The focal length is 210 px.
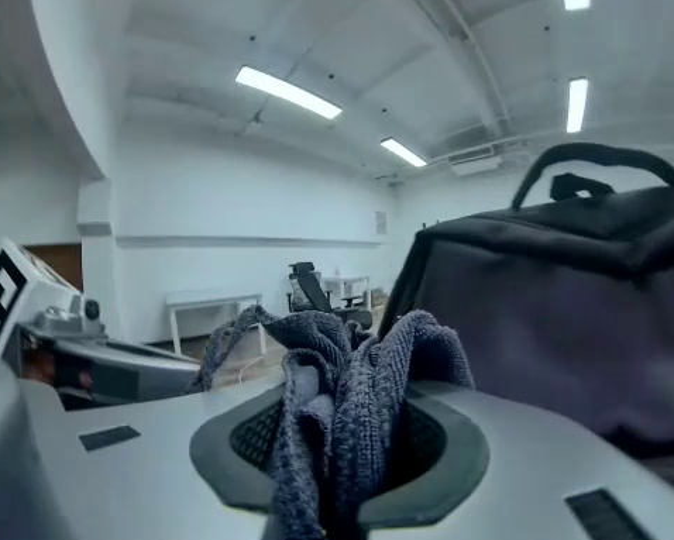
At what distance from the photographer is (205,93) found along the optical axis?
1970 millimetres

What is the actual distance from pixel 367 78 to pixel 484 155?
2549 mm

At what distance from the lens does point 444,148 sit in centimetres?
383.3

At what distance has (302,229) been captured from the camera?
3686 mm

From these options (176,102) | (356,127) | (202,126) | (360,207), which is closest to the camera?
(176,102)

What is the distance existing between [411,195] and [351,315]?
13.528 ft

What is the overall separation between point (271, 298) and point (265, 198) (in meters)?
1.616

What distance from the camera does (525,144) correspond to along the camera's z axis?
2598 millimetres

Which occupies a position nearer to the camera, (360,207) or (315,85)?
(315,85)

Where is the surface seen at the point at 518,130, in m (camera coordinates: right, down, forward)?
(3.334, -2.566, 2.742)

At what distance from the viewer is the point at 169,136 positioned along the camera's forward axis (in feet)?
7.018

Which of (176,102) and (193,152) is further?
(193,152)

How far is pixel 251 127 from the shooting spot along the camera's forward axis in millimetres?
2698

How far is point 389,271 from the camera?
543.1 centimetres

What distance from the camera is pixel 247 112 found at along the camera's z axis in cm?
247.8

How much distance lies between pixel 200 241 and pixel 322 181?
7.900ft

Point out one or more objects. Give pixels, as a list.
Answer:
- cloth [334,401]

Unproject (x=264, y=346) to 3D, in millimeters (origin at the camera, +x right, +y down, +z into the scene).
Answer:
(-863, 906, 2396)
